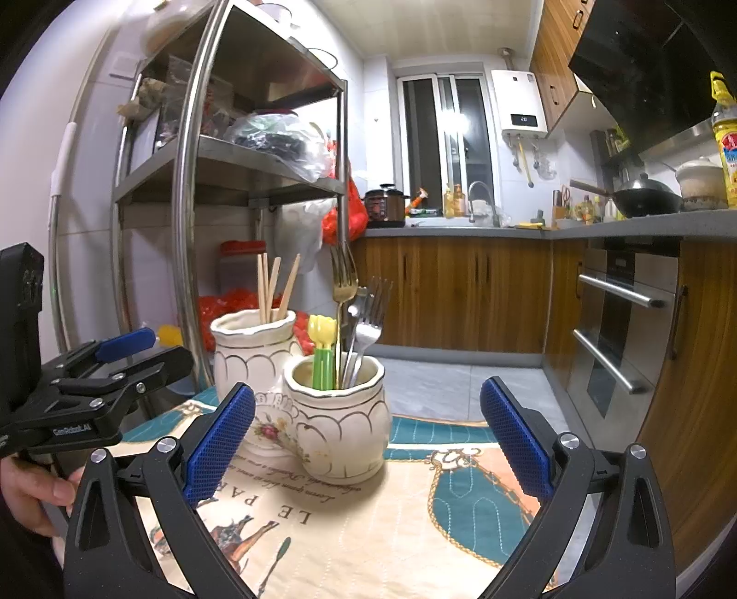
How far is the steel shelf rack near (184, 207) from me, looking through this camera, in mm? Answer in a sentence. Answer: The steel shelf rack near (184, 207) lies at roughly 326 millimeters from the camera.
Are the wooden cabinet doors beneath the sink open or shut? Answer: Shut
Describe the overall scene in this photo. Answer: A gripper reaches over a cloth-covered table in a kitchen, towards pale ceramic pots holding utensils. A metal shelving unit stands on the left, with wood-fronted cabinets and a counter around the back and right. A window and a white wall-mounted appliance are visible at the far end.
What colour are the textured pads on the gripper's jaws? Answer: Blue
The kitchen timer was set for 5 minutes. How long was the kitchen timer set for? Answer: The kitchen timer was set for 5 minutes.
